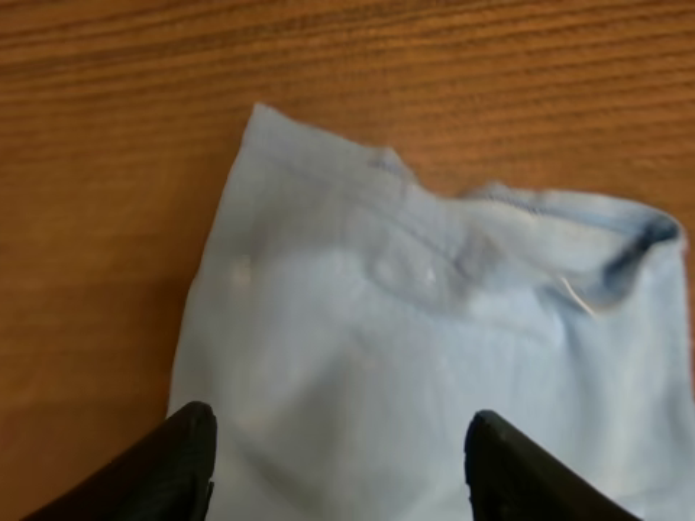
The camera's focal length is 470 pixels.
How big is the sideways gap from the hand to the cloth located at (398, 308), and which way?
Right 2.1 centimetres
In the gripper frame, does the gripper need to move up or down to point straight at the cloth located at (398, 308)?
Down
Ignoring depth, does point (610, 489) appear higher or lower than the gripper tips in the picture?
Lower
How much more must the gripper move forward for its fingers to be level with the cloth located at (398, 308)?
Approx. 8.3 centimetres
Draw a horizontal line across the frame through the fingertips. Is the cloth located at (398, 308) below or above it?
Above
